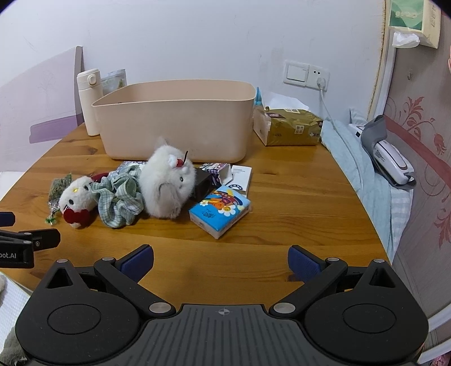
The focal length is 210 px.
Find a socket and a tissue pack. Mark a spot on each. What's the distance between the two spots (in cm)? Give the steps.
Socket: at (320, 77), depth ≈ 61.6 cm
Tissue pack: at (220, 210), depth ≈ 24.8 cm
Gap in the image plane ≈ 57.8 cm
Depth gap = 61.6 - 24.8 = 36.8 cm
Straight-line distance = √(gap in the image plane² + depth gap²) = √(57.8² + 36.8²) = 68.5 cm
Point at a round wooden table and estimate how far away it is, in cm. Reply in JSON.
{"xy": [296, 203], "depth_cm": 29.7}
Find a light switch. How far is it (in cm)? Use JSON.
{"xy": [296, 73], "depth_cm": 62.0}
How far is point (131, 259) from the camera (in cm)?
9.9
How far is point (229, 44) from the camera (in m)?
0.574
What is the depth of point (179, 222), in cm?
26.2
